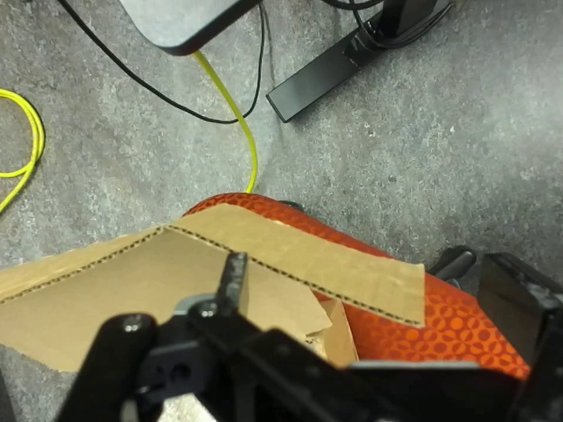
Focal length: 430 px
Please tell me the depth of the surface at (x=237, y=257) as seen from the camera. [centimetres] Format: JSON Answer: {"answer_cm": 14.9}
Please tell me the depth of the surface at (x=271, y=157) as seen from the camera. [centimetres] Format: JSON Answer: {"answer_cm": 95.3}
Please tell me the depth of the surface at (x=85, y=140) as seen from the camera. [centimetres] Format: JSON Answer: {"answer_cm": 103.6}
